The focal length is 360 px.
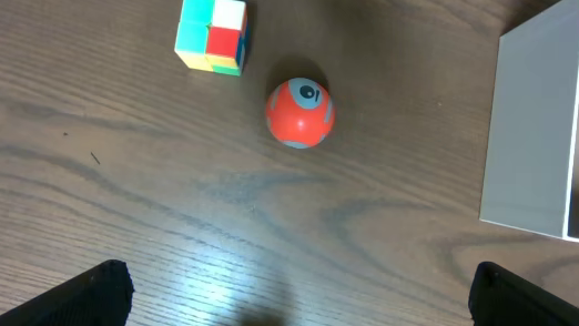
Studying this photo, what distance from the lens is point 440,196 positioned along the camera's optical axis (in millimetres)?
344

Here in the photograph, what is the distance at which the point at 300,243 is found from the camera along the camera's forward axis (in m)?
0.336

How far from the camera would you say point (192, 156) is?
1.090 ft

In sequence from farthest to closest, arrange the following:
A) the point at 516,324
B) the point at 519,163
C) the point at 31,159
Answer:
the point at 31,159 > the point at 519,163 > the point at 516,324

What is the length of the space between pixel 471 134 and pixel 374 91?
10.5 cm

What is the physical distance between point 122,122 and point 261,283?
0.637 feet

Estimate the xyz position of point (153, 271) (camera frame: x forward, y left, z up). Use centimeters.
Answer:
(32.8, 12.3, -9.7)

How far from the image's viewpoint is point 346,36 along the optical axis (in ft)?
1.123

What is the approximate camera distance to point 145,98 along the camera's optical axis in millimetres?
331

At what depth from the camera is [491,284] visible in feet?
0.276

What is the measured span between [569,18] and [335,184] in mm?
225

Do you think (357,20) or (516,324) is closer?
(516,324)

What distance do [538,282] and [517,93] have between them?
18.6 cm

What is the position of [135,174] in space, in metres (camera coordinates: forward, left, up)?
(0.329, 0.140, -0.010)

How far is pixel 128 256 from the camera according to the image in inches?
12.89

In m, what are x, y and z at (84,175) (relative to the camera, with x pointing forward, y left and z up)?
(0.327, 0.185, -0.011)

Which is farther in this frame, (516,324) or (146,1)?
(146,1)

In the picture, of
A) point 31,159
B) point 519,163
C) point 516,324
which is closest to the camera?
point 516,324

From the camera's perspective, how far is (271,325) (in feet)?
1.093

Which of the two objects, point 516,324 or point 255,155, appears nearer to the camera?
point 516,324

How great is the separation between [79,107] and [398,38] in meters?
0.306

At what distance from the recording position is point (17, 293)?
32.2 cm

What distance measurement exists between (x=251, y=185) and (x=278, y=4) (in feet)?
0.570
